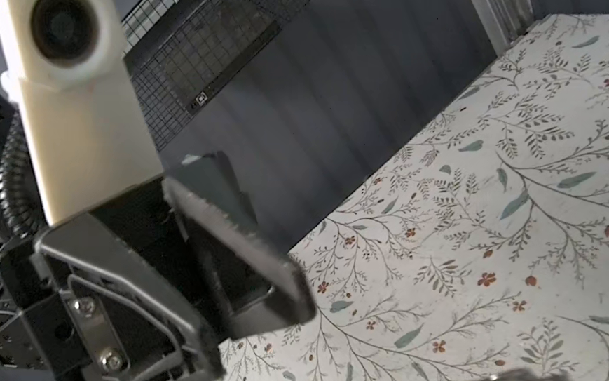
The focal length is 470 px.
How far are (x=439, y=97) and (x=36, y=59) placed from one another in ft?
2.517

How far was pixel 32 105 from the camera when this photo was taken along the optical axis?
15.2 centimetres

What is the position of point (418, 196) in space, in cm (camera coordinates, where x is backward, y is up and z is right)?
(-65.3, -1.2, 14.1)

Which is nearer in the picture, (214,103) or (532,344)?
(532,344)

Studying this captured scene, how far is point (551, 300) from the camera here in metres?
0.441

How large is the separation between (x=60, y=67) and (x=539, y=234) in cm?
46.9

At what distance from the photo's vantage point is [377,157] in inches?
32.94

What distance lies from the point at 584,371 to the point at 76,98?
1.304ft

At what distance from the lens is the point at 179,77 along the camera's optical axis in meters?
0.593

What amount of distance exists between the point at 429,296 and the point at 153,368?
420 millimetres

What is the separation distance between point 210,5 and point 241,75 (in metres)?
0.103

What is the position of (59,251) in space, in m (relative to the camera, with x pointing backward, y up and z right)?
(-0.137, -0.018, -0.077)

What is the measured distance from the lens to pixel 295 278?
121 millimetres

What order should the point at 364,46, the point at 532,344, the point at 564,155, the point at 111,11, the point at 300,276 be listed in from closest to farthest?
the point at 300,276 < the point at 111,11 < the point at 532,344 < the point at 564,155 < the point at 364,46

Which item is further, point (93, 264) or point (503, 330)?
point (503, 330)

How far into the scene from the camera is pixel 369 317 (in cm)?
54.8

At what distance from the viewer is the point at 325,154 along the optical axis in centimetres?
80.0

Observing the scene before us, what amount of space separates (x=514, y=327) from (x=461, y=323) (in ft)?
0.154

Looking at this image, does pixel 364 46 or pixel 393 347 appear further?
pixel 364 46

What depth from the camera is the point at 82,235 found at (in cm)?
14.3

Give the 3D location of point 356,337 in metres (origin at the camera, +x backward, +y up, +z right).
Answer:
(-0.536, -0.158, 0.055)

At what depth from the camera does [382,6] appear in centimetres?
77.3

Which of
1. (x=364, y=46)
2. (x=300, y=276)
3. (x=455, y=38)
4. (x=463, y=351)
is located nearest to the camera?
(x=300, y=276)
